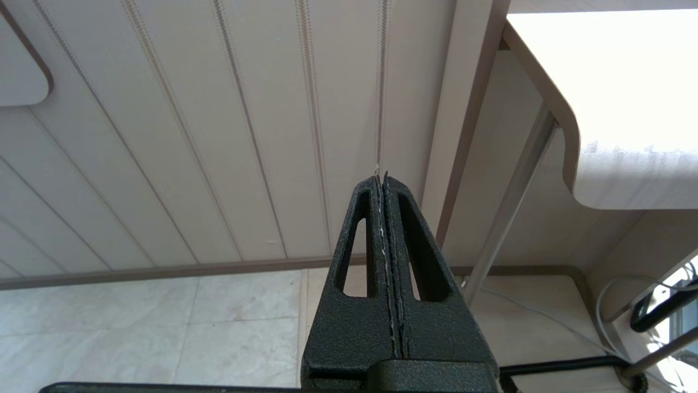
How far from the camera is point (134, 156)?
73.8cm

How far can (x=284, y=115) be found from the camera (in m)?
0.67

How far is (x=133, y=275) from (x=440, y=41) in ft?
3.44

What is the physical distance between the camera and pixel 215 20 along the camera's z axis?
1.751ft

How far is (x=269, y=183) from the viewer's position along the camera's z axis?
0.81 metres

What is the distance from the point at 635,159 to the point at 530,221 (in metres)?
0.65

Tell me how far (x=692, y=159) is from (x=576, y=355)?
81.3cm

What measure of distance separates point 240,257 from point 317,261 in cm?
22.8

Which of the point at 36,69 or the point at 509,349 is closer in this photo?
the point at 36,69

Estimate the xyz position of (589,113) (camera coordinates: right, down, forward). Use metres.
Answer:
(0.181, -0.068, 0.262)

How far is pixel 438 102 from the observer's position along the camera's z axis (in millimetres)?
657

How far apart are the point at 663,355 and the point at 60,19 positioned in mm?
1259

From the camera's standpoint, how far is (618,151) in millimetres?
249

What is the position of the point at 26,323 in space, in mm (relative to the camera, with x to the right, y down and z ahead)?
(-905, 336, 990)

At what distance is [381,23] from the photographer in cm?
54.3

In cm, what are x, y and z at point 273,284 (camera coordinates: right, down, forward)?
(-21.5, 22.9, 101.2)

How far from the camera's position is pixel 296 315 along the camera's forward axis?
94.6 cm

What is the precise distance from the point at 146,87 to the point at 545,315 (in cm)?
106.2

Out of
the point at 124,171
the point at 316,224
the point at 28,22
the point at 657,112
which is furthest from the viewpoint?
the point at 316,224

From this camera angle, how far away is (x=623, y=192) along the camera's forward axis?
0.26 m

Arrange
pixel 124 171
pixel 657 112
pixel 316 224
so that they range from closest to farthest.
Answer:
pixel 657 112 < pixel 124 171 < pixel 316 224

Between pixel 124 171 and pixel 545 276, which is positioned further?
pixel 545 276

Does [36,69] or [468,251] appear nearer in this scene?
[36,69]
